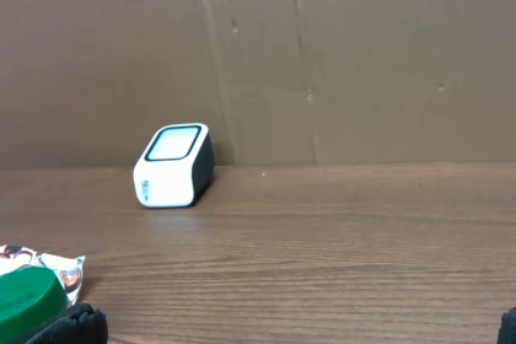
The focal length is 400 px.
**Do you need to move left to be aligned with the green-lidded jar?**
yes

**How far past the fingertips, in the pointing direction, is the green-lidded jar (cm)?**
14.8 centimetres

